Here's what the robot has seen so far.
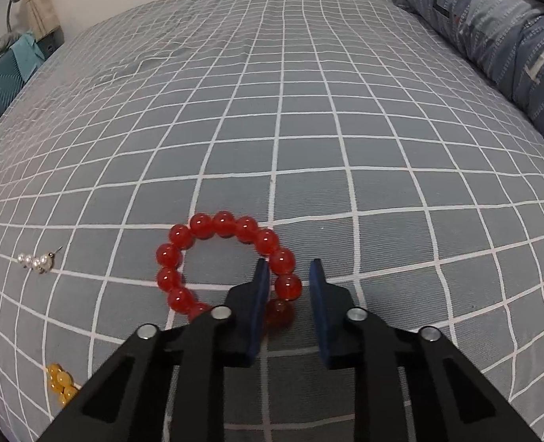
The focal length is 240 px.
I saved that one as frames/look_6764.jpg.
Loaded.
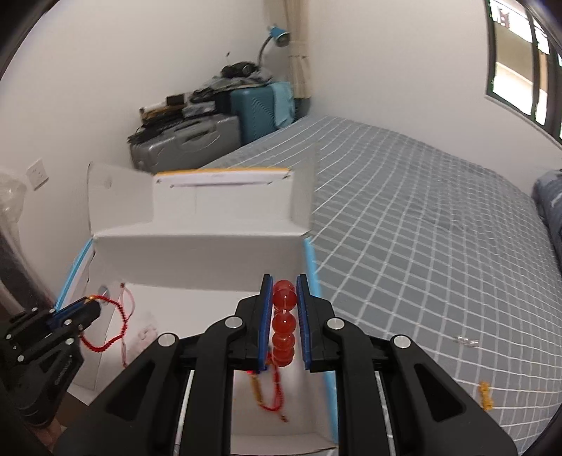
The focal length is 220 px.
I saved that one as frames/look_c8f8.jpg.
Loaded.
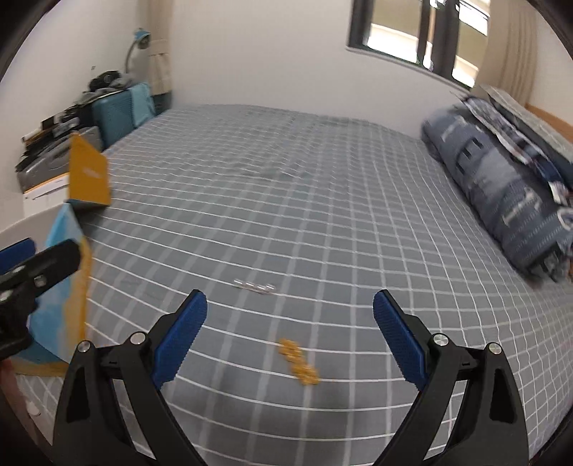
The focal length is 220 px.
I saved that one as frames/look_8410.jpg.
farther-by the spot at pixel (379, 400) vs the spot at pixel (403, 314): 9.7 centimetres
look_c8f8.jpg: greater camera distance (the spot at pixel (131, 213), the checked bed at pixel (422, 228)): the checked bed at pixel (422, 228)
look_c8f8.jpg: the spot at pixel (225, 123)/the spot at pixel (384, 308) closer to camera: the spot at pixel (384, 308)
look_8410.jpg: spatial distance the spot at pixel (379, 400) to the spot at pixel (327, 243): 26.9 centimetres
